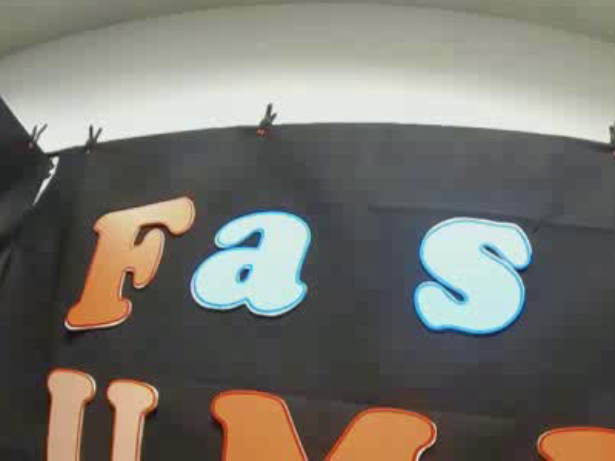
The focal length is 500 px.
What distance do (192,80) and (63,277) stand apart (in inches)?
42.41

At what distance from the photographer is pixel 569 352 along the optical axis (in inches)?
24.92

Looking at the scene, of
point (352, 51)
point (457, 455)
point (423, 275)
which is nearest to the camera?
point (457, 455)

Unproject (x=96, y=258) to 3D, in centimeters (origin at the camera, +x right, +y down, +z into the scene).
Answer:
(-45.8, 3.6, 102.5)

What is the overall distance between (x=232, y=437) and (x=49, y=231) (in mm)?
825

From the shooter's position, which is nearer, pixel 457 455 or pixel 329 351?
pixel 457 455

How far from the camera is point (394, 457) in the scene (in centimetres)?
60.1

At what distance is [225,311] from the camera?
0.83 metres

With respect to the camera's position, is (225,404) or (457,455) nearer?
(457,455)

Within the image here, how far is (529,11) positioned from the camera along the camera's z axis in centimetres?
187.4

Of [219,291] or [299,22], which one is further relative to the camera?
[299,22]

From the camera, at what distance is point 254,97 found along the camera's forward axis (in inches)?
67.38

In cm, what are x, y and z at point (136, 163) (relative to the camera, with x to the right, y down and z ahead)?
(-43.8, -21.5, 122.6)

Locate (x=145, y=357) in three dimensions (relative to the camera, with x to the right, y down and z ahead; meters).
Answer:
(-0.292, 0.226, 0.828)

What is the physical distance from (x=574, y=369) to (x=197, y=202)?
0.80 meters

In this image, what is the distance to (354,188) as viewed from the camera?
0.94 metres

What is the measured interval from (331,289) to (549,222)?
391 mm

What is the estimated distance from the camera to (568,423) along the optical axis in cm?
57.1

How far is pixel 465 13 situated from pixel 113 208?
166.0 cm

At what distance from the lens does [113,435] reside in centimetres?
76.5

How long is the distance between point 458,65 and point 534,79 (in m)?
0.28

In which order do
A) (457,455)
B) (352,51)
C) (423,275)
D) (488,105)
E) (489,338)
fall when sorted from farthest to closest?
(352,51), (488,105), (423,275), (489,338), (457,455)

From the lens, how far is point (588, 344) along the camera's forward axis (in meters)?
0.63
